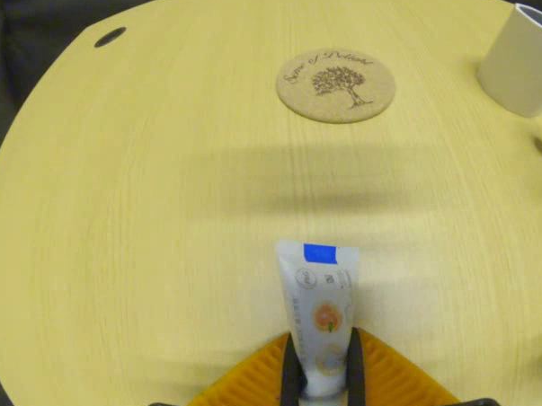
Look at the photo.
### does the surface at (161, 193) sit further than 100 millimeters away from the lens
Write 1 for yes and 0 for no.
1

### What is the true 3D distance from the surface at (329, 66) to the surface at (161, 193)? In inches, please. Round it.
7 inches

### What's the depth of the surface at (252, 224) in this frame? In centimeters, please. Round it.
17 centimeters

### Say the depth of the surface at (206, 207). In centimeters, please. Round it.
18 centimeters

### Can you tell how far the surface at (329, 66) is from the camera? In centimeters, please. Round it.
21 centimeters

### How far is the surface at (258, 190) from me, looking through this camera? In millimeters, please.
178 millimeters

